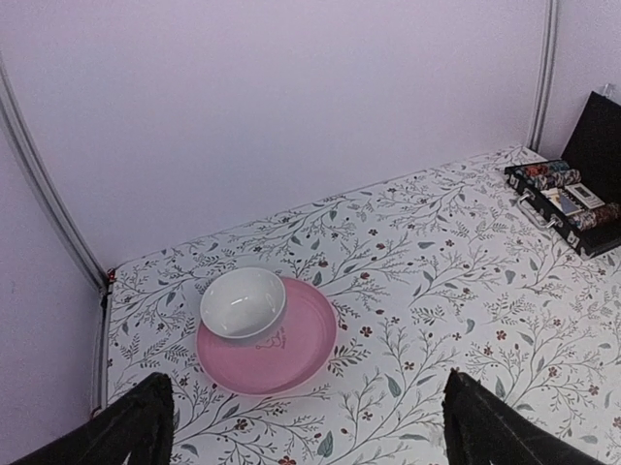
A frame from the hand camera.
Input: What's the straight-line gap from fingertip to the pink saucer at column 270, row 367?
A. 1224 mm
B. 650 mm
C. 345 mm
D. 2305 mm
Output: C
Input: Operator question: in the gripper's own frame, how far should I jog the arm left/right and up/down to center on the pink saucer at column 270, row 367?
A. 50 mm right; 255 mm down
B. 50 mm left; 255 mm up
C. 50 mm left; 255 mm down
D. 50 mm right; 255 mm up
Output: C
